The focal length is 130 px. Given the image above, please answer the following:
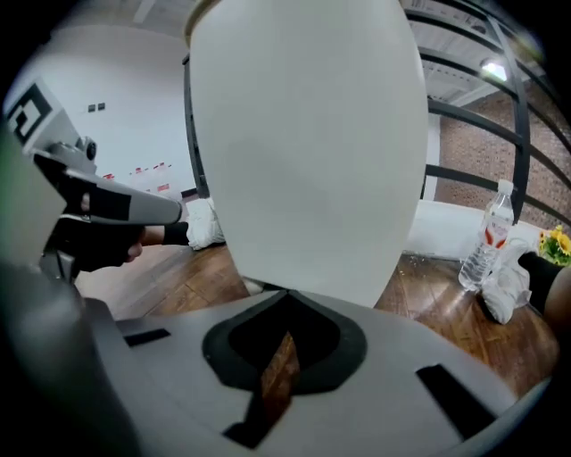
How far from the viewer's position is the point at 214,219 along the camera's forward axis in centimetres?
37.4

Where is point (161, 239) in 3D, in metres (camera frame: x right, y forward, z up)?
(-0.317, 0.269, -0.034)

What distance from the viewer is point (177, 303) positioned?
0.696 ft

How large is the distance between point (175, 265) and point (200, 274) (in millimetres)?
116

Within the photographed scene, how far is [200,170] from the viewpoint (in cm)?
62.2

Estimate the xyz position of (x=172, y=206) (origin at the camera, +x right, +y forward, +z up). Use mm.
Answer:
(-104, 101, 18)

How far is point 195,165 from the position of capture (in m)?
0.604

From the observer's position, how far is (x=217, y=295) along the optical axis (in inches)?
9.12

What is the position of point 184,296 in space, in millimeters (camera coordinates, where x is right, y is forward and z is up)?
(-217, 228, -151)

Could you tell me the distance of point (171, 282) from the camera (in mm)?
263

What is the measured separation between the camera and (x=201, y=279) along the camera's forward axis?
27.3cm

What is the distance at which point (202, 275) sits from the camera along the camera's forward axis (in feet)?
0.937

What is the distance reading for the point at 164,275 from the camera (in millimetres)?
284
